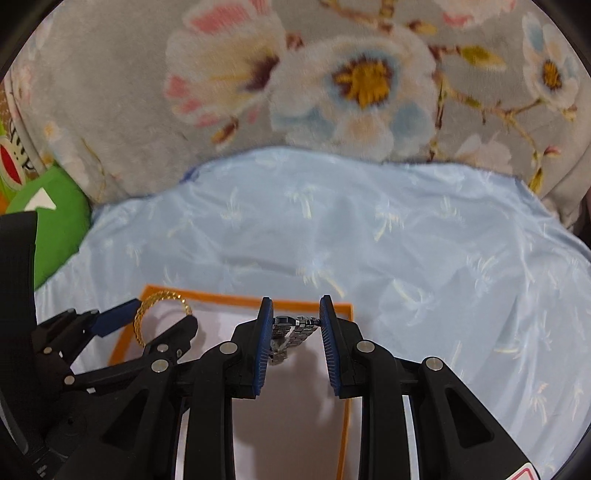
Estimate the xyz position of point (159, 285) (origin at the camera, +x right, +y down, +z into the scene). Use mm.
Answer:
(-164, 44, 235)

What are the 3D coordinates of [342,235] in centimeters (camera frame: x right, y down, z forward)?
(4.6, -1.4, 23.0)

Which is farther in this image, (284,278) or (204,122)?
(204,122)

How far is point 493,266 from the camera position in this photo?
0.175 meters

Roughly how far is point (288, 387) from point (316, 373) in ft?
0.081

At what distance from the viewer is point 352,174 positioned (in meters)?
0.260

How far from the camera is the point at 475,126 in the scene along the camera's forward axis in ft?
0.687

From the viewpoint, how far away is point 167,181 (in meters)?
0.353

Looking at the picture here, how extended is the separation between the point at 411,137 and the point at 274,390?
32.9cm

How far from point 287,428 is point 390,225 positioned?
0.689 ft

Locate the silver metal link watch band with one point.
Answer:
(294, 332)

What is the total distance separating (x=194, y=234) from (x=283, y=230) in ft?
0.391

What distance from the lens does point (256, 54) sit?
0.186 meters

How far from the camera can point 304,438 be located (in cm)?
12.2

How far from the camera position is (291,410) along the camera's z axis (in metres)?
0.139

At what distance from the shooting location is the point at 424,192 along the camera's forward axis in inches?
9.66

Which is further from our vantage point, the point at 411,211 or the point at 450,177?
the point at 450,177
